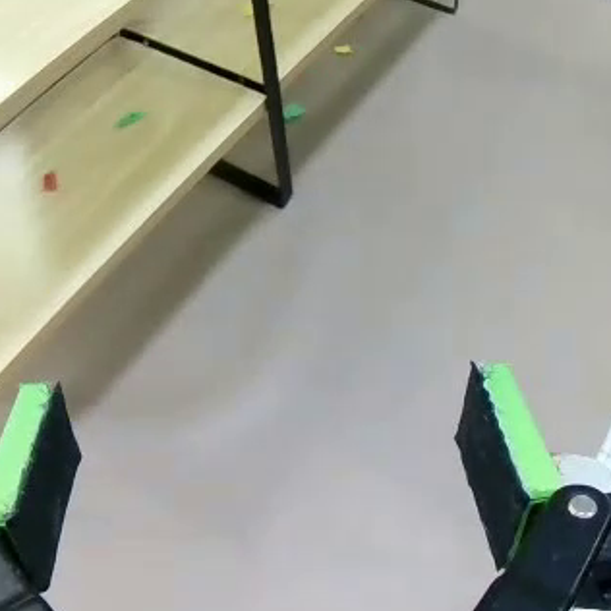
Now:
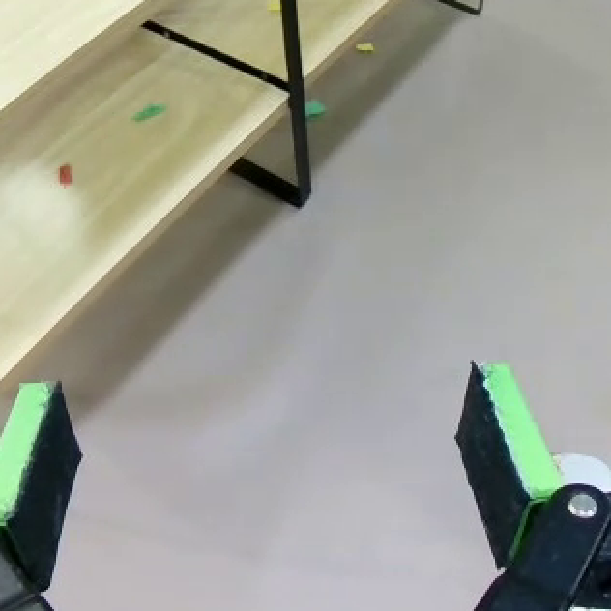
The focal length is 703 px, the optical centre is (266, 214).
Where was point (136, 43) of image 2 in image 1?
[114, 53]
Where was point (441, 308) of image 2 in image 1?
[424, 301]
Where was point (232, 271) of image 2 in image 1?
[218, 272]
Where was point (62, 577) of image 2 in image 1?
[62, 577]
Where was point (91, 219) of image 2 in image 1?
[78, 223]
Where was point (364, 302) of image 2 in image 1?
[347, 298]
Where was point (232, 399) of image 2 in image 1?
[221, 396]
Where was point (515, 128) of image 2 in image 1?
[492, 123]
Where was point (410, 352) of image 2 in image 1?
[394, 345]
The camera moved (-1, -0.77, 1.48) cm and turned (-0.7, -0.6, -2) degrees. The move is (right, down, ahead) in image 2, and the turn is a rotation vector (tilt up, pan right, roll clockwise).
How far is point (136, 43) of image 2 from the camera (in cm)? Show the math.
Match in image 1: (114, 53)
Lens distortion: small
With the camera's turn undone = (114, 53) rotated by (0.7, 0.6, 2) degrees = (127, 39)
Disparity in x = 127 - 136 = -9 px, too small to triangulate
Depth by eye ≈ 67.9 cm
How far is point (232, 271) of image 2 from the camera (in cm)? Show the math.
Match in image 1: (218, 272)
Lens distortion: small
With the camera's turn undone = (218, 272) rotated by (0.7, 0.6, 2) degrees = (224, 262)
Disparity in y = 262 - 271 = -9 px, too small to triangulate
Depth by eye ≈ 69.4 cm
